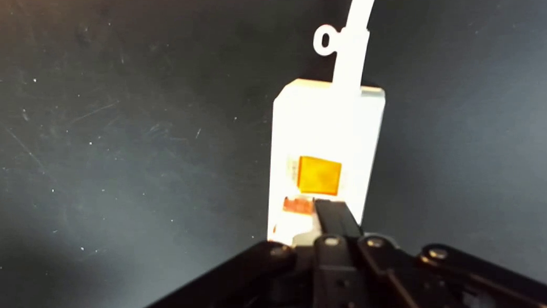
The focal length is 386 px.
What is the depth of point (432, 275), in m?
0.102
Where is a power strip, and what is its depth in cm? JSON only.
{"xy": [325, 126], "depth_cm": 19.0}
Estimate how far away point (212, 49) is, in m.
0.223
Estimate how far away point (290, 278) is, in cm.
12.1
